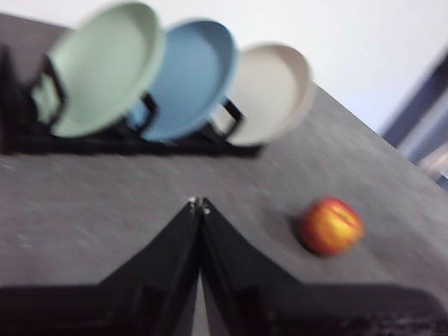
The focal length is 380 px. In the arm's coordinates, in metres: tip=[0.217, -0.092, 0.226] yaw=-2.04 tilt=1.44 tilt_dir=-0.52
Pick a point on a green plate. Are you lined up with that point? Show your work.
Green plate: pixel (103, 66)
Going straight down, the gripper lands: below the image
Offset right in the image ≈ -0.084 m
Offset up in the image ≈ 0.383 m
Image right, in the arm's axes = (cos(yaw), sin(yaw)) = (cos(-2.04), sin(-2.04)) = (-0.452, -0.892)
Image up, in the arm's axes = (-sin(yaw), cos(yaw)) = (0.892, -0.452)
Move = offset right * image right + offset up * image up = -0.084 * (-0.452, -0.892) + 0.383 * (0.892, -0.452) = (0.380, -0.098) m
New position = tip + move = (0.217, -0.092) + (0.380, -0.098) = (0.597, -0.190) m
Distance to move = sqrt(0.380^2 + (-0.098)^2) = 0.392 m
Lined up (within 0.02 m)? 0.392 >= 0.02, so no
